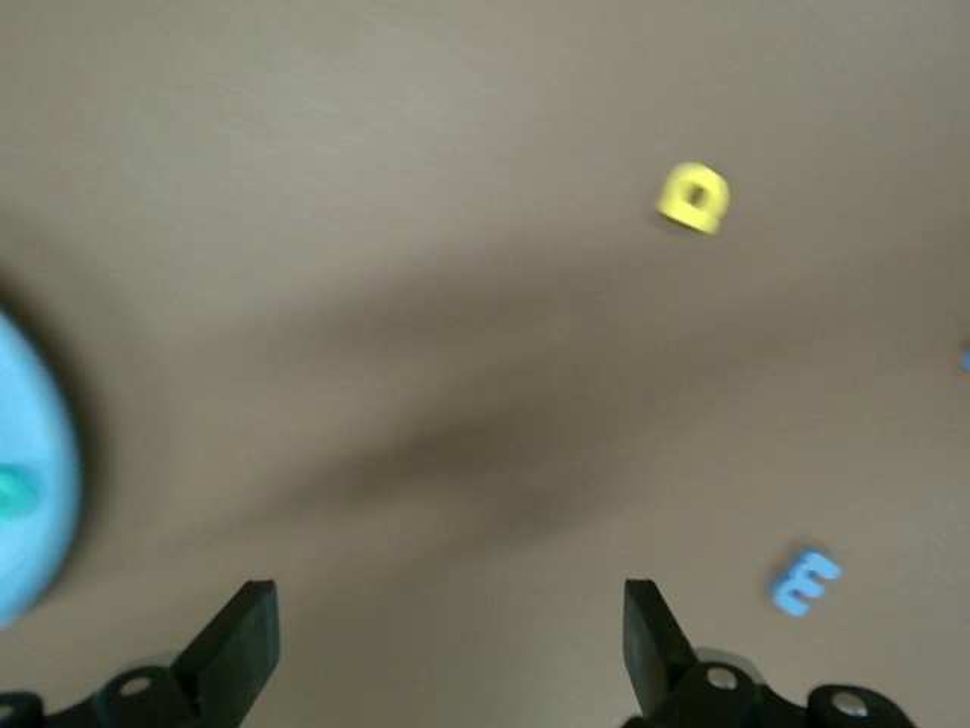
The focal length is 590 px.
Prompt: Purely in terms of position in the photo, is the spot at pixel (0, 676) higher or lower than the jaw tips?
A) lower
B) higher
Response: A

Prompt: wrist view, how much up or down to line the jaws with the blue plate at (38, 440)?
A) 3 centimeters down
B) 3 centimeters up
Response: B

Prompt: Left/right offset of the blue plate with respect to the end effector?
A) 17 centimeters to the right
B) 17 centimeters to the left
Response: B

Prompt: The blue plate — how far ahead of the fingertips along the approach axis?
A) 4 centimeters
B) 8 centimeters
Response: B

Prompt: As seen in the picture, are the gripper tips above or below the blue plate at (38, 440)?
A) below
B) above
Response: A

